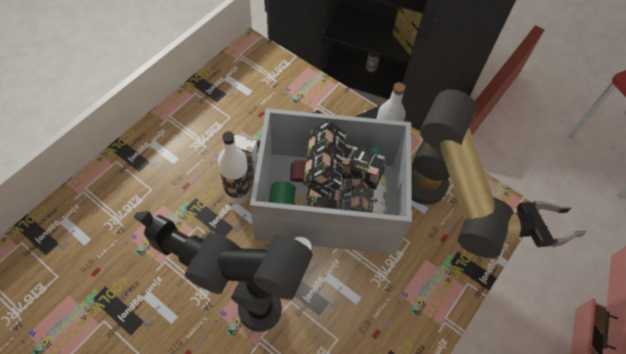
> Who's closer to the camera, the point at (500,133) or the block near (298,171)?
A. the block near (298,171)
B. the point at (500,133)
A
> How far is it from the box near (325,158) over to the bottle near (233,171)?
A. 0.25 m
B. 0.11 m
C. 0.05 m
D. 0.54 m
A
> please estimate depth for the point at (257,244)
A. 0.76 m
B. 1.48 m
C. 2.88 m
B
> Please report the distance between the lens and the box near (325,158).
A. 0.67 m
B. 1.33 m
B
> Find the depth of the bottle near (233,171).
A. 0.53 m
B. 1.38 m
C. 0.86 m
D. 0.33 m
B
> Can you estimate how far the point at (368,167) is from the block near (298,171)?
A. 0.19 m
B. 1.30 m
C. 0.36 m
D. 0.68 m
A
> distance camera the point at (300,130)
A. 3.20 m
B. 1.50 m
C. 0.33 m
D. 0.71 m
B
